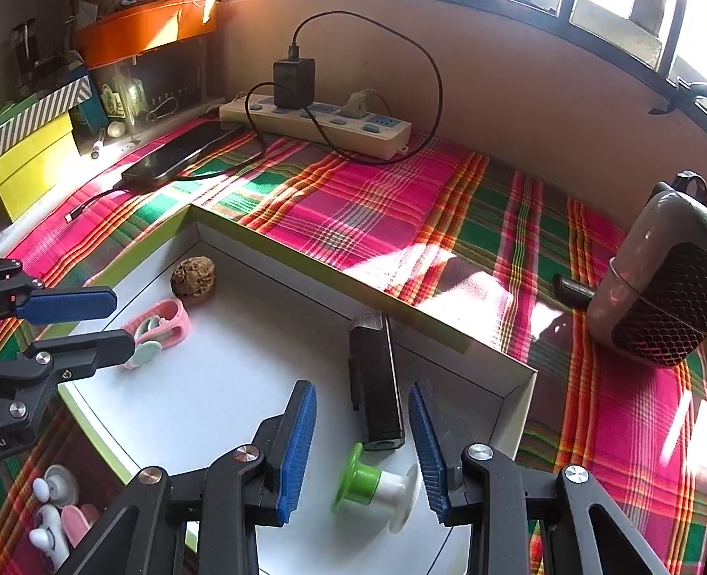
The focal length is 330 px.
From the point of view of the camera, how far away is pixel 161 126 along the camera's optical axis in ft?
1.355

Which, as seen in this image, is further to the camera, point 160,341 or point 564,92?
point 564,92

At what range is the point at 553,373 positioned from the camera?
181mm

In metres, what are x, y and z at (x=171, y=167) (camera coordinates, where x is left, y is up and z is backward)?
(0.187, 0.126, -0.285)

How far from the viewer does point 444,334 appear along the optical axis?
0.521 feet

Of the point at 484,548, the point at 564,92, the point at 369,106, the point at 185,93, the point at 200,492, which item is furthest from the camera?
the point at 185,93

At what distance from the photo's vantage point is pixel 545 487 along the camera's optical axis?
0.203 ft

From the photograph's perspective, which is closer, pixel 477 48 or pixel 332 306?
pixel 332 306

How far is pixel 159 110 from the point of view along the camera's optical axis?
0.414 metres

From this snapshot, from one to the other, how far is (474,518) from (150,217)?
1.012ft

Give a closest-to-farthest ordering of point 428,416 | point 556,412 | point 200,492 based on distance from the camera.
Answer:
1. point 200,492
2. point 428,416
3. point 556,412

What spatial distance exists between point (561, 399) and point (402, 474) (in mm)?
115

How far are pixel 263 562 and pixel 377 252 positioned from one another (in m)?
0.206

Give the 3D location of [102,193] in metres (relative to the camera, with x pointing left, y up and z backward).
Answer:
(0.276, 0.109, -0.273)

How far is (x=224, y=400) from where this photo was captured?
0.155 meters

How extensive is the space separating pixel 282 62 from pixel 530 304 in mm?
374

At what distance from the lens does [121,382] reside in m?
0.152

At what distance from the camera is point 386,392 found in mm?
137

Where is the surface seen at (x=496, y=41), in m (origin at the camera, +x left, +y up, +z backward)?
(-0.166, 0.295, -0.280)

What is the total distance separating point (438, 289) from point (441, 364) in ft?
0.196

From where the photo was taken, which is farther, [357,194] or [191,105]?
[191,105]

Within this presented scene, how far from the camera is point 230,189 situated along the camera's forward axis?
0.278 m

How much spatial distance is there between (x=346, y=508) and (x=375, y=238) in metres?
0.185
